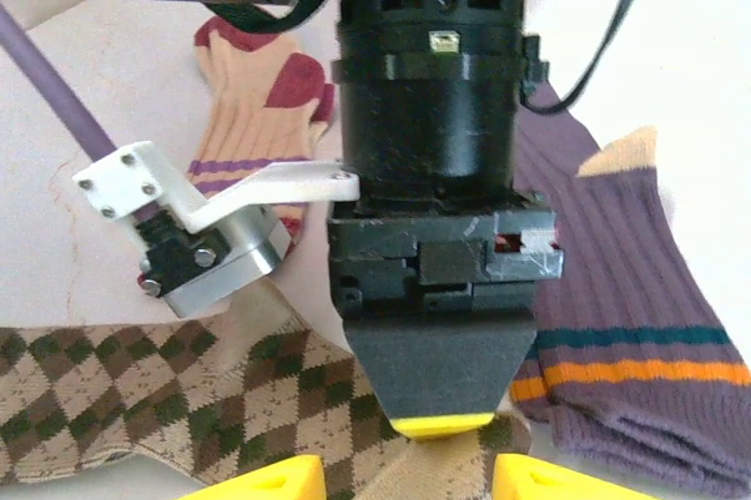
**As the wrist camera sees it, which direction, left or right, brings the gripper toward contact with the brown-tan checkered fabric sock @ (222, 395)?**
left

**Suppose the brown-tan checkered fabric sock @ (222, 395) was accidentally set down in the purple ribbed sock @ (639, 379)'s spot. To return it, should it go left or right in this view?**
left

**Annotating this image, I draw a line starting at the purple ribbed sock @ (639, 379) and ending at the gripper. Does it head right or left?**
left

